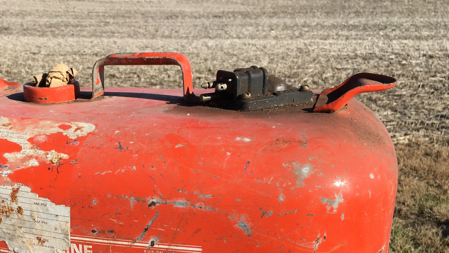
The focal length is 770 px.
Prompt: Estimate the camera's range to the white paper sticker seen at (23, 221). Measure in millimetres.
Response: 804

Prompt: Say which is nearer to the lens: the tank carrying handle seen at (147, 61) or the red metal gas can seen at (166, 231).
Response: red metal gas can

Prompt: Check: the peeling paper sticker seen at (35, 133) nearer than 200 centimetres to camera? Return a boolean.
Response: True

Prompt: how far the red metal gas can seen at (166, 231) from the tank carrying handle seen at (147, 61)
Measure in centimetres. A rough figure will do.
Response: 23

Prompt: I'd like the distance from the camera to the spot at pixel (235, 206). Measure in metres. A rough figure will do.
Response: 0.73

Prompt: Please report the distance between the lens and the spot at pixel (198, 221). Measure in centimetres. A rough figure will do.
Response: 74

